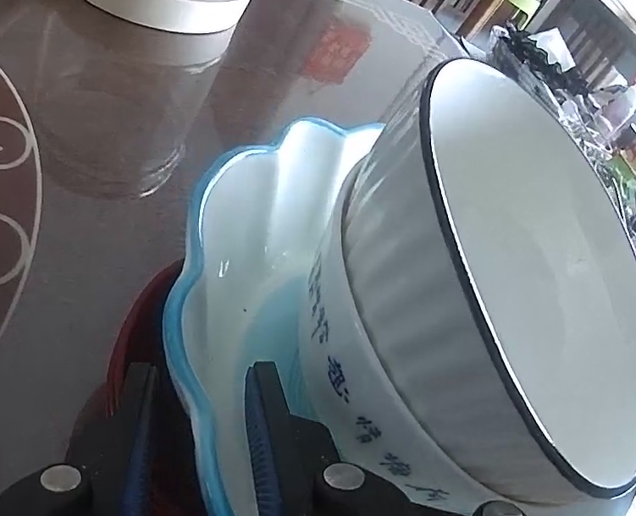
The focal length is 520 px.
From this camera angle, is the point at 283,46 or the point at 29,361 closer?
the point at 29,361

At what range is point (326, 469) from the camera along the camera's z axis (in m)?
0.08

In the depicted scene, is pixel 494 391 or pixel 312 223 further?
pixel 312 223

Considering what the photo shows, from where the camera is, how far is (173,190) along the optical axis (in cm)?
23.4

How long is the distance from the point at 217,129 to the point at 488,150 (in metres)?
0.17

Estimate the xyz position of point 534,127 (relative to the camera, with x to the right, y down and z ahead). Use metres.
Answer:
(0.067, -0.038, 0.145)

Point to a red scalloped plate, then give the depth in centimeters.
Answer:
(129, 342), 13.1 centimeters

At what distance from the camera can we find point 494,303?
143 millimetres

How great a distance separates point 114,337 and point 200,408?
0.10 meters

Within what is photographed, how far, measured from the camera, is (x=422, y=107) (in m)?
0.10

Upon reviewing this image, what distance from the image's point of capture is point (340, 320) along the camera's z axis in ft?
0.36

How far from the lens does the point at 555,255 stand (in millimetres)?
154

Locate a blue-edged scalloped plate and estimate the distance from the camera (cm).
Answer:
(244, 249), 13.5 cm

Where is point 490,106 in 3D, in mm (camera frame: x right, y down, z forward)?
(49, -40, 133)

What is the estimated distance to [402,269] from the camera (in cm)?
9.1

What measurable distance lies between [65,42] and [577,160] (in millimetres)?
266

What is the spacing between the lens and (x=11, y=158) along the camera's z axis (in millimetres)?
196

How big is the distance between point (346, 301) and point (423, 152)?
0.03 meters

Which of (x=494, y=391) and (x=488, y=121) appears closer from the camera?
(x=494, y=391)
